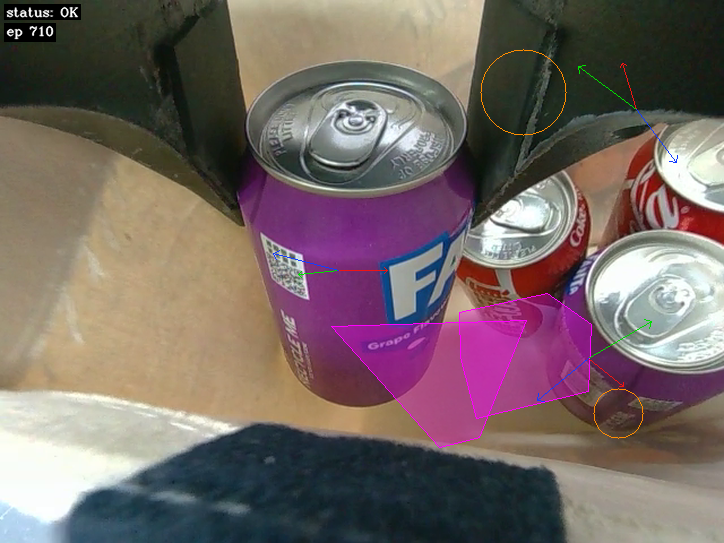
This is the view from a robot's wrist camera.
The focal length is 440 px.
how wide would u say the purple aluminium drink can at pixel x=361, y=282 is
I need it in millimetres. 55
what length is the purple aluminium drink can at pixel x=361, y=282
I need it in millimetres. 115
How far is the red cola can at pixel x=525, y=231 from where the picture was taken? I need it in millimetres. 179
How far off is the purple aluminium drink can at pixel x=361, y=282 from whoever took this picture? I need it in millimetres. 107
